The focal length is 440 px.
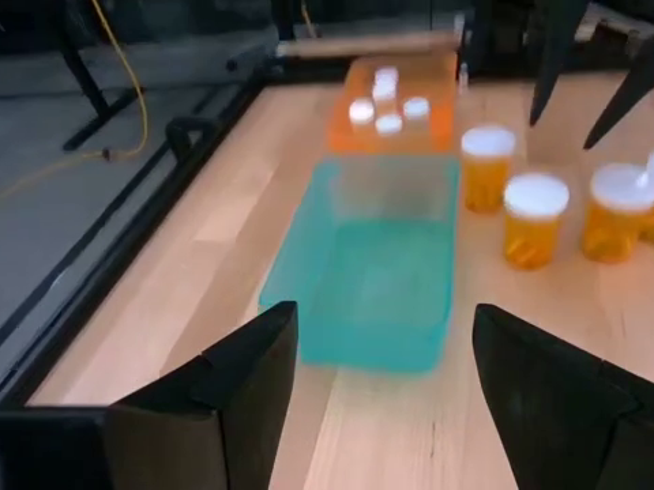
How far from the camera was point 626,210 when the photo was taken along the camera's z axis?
30.3 cm

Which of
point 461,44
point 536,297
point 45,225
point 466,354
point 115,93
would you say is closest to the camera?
point 466,354

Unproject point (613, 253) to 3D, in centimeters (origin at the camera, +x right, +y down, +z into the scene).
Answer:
(22.8, 0.7, 33.7)

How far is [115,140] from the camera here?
8.598ft

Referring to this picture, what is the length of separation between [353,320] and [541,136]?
0.313 m

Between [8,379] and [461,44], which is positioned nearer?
[8,379]

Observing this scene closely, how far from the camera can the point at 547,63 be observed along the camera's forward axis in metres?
0.291

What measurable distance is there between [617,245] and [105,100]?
10.921 ft

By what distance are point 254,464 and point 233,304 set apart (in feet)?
1.062

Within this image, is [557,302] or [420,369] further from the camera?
[557,302]

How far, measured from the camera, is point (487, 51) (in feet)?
1.933

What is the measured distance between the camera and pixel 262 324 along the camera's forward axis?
9.2cm

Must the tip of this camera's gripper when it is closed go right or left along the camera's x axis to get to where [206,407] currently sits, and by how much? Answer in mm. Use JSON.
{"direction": "left", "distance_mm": 32}

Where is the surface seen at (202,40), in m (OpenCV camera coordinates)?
(-0.997, -1.645, 3.591)

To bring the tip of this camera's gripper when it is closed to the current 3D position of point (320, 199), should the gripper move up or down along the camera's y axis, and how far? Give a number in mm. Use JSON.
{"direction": "up", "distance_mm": 62}

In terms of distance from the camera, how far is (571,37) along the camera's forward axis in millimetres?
277

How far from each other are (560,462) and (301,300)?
11.98 inches

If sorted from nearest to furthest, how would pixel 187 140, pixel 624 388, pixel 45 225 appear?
pixel 624 388 < pixel 187 140 < pixel 45 225

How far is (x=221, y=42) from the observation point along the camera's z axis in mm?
3462

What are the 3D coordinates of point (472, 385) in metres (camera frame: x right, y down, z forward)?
(0.100, 0.097, 0.296)

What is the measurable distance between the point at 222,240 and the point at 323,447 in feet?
0.796

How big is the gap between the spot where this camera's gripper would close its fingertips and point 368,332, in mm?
168

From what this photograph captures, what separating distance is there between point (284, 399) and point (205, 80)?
3.206 m

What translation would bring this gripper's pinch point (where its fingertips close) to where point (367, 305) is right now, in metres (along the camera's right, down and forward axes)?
(0.018, 0.030, 0.253)

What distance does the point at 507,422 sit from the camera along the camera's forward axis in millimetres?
85

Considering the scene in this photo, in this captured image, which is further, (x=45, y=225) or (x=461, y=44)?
(x=45, y=225)

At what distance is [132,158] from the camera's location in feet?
7.933
